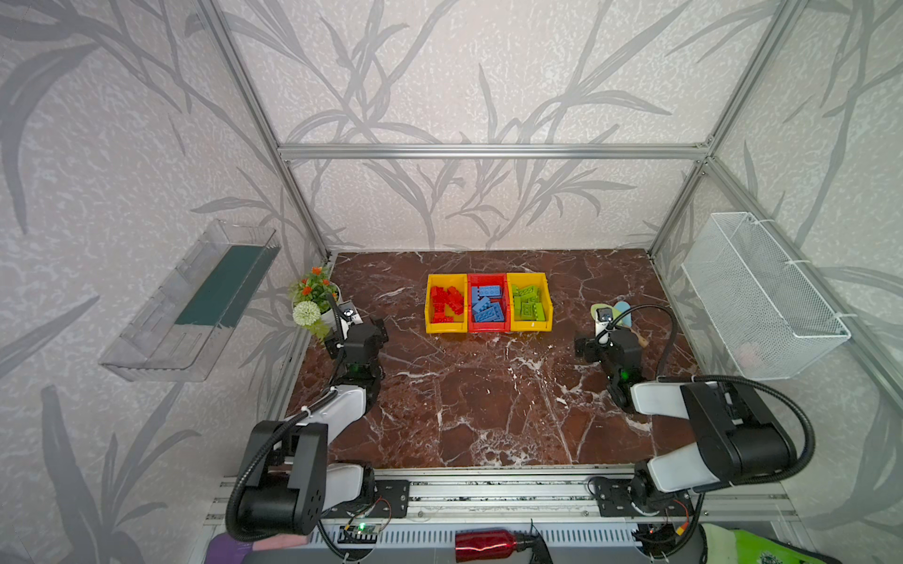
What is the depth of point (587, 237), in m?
1.24
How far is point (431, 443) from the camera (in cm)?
82.7
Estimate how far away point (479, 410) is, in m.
0.88
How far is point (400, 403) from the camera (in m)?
0.89
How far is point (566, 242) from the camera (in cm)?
125.4
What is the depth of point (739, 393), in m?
0.49
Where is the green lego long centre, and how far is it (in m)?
(524, 309), 1.044 m
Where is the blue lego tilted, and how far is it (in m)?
(486, 310), 1.036 m
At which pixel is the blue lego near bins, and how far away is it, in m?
(484, 291), 1.079 m
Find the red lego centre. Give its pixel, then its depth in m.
(440, 297), 1.040 m
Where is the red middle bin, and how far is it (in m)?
(476, 280), 1.112 m
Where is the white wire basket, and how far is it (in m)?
(779, 325), 0.626 m
